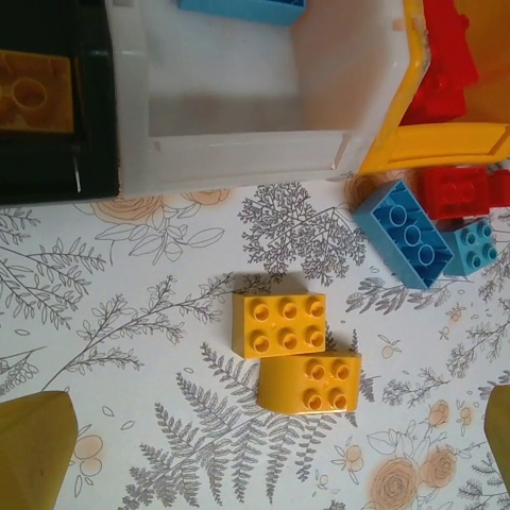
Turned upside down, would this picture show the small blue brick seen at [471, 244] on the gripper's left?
yes
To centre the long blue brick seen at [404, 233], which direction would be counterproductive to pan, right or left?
left
